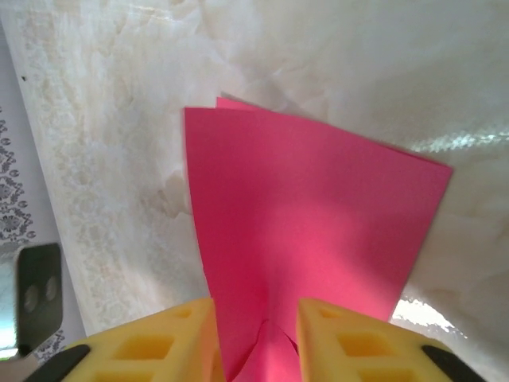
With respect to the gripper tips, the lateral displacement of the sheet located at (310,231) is 2 centimeters right.
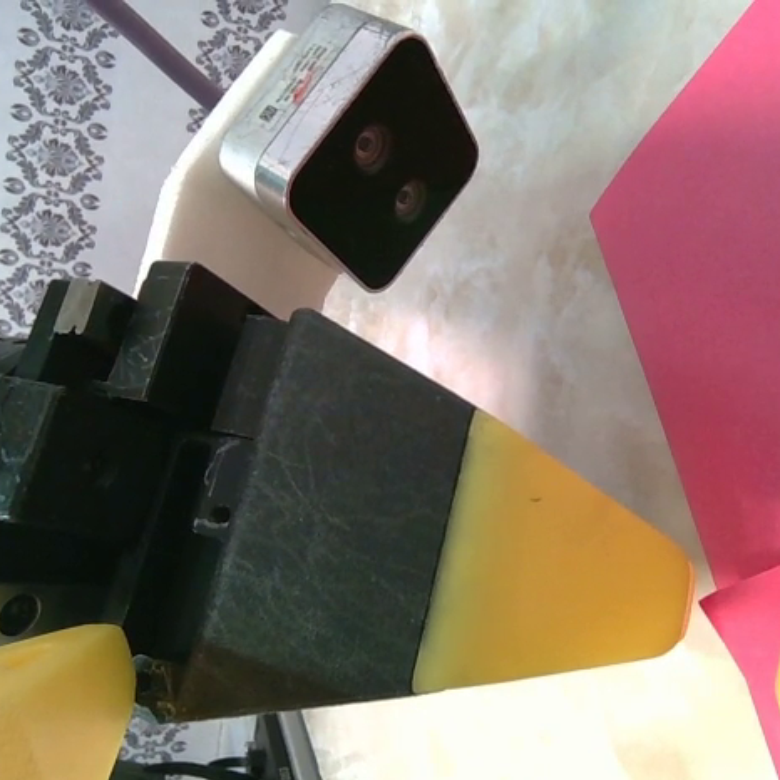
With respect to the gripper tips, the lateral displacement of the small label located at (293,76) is 3 centimeters left.
